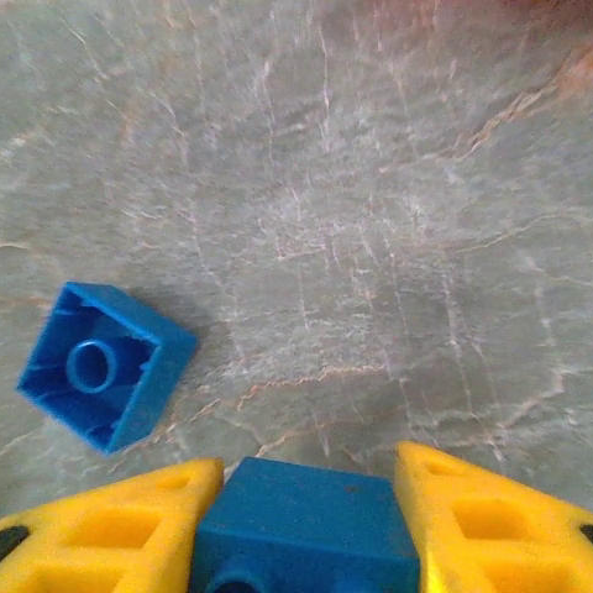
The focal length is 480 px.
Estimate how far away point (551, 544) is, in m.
0.06
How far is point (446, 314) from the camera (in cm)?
12.0
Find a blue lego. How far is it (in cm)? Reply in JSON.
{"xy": [109, 361], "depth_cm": 12.7}
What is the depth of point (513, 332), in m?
0.12
